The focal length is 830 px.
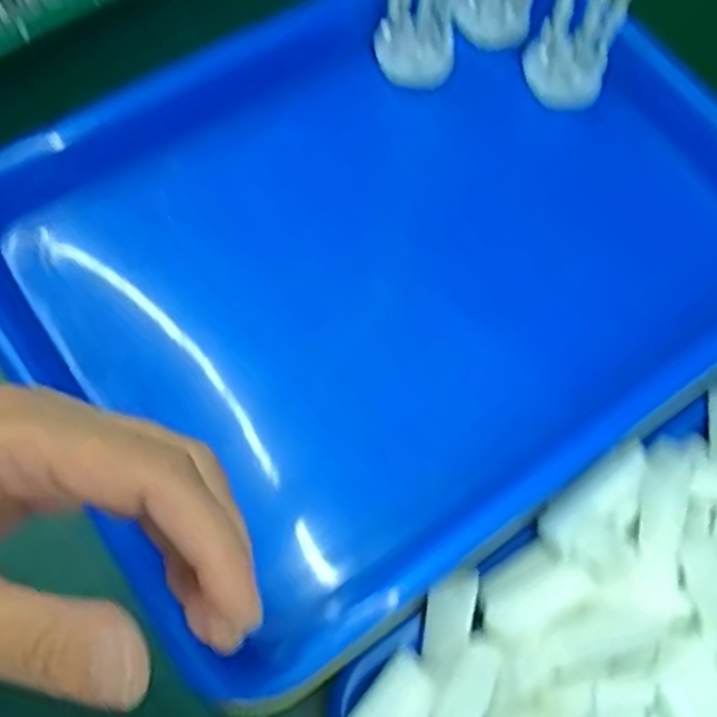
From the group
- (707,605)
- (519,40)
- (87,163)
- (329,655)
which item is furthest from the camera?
(519,40)

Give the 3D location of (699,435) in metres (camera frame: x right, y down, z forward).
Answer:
(0.160, 0.036, 0.381)

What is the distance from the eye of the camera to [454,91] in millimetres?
424

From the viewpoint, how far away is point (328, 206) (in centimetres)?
42.8

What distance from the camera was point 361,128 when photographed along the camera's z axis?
16.56 inches

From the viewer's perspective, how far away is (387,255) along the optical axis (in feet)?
1.446

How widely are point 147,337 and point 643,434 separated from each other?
22.0 centimetres

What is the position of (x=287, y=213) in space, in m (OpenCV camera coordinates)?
(-0.036, -0.074, 0.423)

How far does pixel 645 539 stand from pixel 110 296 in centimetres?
25.0

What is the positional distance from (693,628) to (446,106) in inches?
10.79

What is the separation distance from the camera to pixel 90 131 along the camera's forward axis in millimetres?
369

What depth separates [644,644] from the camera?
0.341 metres

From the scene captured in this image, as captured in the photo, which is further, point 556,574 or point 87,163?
point 87,163

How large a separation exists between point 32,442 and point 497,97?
0.313 m

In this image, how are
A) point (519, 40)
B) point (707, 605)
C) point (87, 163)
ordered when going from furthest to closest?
point (519, 40) > point (87, 163) > point (707, 605)

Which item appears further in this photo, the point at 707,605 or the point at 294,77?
the point at 294,77

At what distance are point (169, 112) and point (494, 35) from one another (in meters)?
0.168

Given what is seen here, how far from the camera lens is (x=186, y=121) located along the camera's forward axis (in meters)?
0.386

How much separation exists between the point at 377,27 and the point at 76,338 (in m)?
0.205

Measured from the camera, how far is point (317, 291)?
0.439 metres

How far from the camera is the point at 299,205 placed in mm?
424

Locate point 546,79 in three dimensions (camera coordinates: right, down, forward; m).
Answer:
(0.094, -0.139, 0.408)
